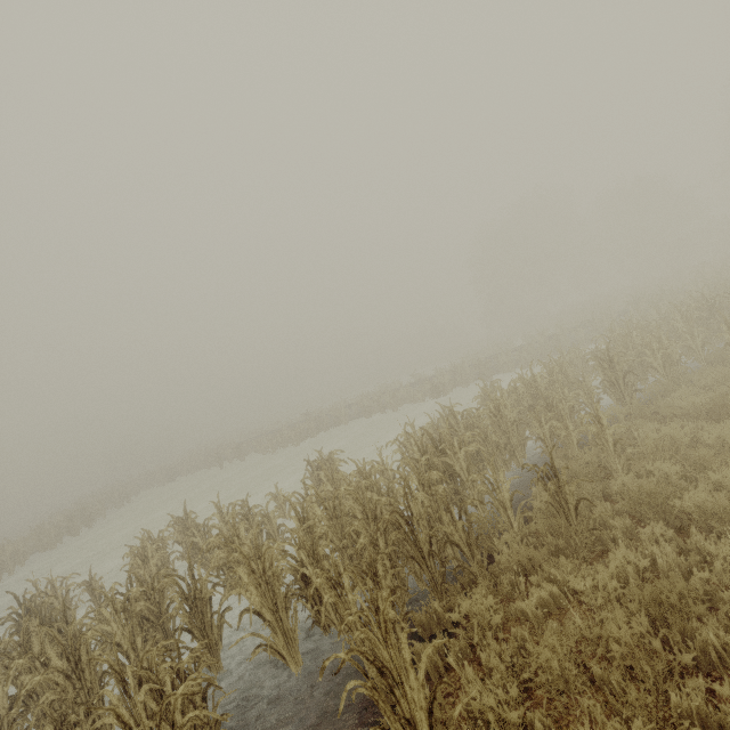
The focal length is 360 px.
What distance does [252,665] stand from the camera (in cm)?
575

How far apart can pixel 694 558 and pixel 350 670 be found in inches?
172

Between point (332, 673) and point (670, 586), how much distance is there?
4.19 m

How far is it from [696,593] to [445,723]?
2.87 m

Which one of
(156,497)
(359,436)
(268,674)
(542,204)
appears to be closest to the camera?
(268,674)

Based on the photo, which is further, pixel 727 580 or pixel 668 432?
pixel 668 432

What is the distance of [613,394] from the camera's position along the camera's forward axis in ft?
31.7

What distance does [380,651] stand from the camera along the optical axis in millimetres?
3955

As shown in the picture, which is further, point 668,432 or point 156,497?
point 156,497

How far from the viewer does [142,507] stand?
1094 inches

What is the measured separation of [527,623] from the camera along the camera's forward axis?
4422 millimetres

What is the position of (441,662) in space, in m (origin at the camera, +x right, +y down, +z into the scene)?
(0.88, 3.41, 4.18)

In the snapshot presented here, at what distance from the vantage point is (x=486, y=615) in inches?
166

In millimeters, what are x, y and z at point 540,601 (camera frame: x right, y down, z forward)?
(2155, 2913, 4492)

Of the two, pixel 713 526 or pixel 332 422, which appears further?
pixel 332 422

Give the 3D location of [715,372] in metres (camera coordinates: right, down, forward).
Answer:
(8.06, 0.17, 8.39)

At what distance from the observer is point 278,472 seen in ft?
69.6

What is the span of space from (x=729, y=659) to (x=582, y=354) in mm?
12052

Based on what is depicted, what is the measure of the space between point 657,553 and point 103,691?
21.0ft

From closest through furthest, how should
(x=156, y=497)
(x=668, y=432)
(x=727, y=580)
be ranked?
(x=727, y=580)
(x=668, y=432)
(x=156, y=497)
